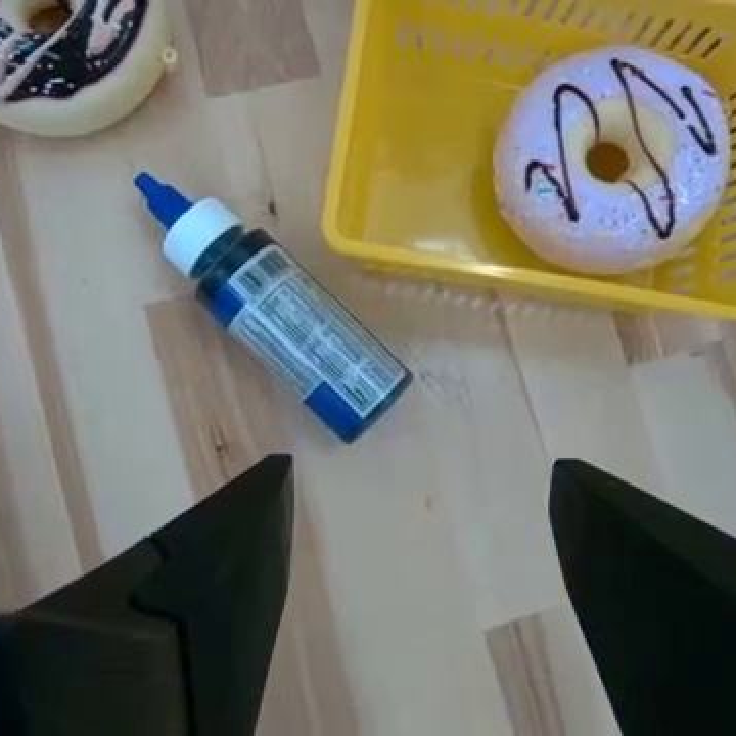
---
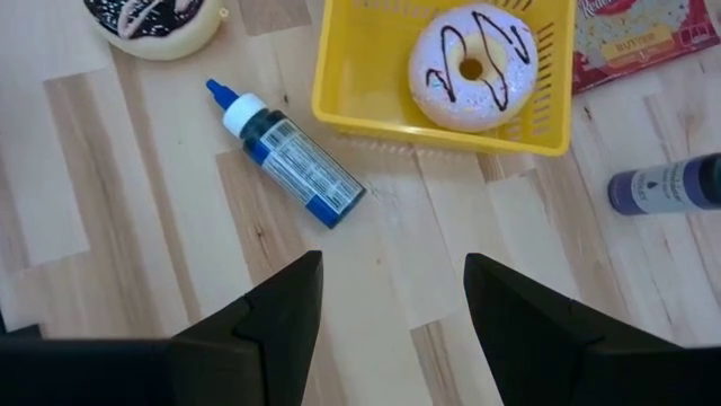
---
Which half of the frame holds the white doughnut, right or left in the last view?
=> Right.
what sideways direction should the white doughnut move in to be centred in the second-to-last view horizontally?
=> Left.
